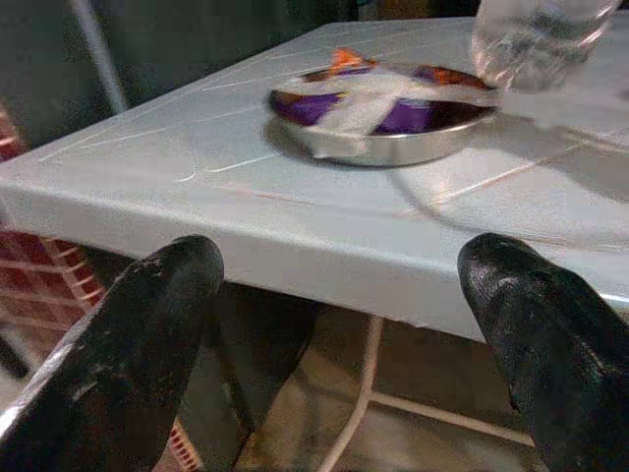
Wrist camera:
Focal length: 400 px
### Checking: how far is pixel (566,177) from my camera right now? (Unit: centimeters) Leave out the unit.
23.4

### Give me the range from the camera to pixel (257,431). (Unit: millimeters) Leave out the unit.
876

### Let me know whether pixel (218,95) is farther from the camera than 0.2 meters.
yes

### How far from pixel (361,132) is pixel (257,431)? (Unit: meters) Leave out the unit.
0.811

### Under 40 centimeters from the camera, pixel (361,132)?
yes

